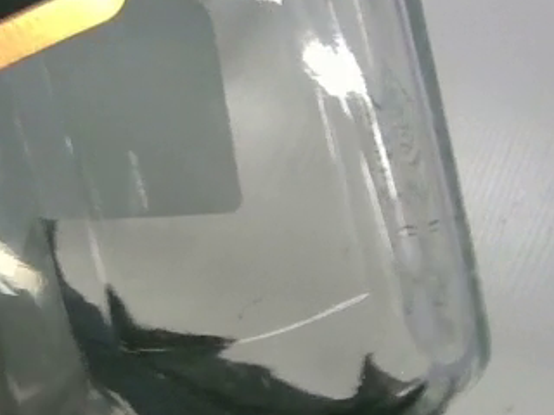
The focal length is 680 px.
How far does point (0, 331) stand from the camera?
72 millimetres

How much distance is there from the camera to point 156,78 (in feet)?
0.23

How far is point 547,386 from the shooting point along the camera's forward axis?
415 mm

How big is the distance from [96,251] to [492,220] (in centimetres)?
38.3

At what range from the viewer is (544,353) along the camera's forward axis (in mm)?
417

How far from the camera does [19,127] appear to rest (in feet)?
0.22

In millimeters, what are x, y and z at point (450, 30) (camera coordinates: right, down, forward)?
(104, -105, 430)

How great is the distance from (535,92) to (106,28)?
0.40m

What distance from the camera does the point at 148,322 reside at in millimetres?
72

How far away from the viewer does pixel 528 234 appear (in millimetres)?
421

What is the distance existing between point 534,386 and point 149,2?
40.9cm

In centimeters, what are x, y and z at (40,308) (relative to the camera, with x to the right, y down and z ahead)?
(-2.6, 1.1, 7.1)

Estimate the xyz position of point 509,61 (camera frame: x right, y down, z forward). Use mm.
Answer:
(139, -86, 427)

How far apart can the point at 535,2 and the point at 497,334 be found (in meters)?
0.20

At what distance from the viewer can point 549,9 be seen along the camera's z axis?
42.8cm

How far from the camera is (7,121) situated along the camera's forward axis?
0.07 meters
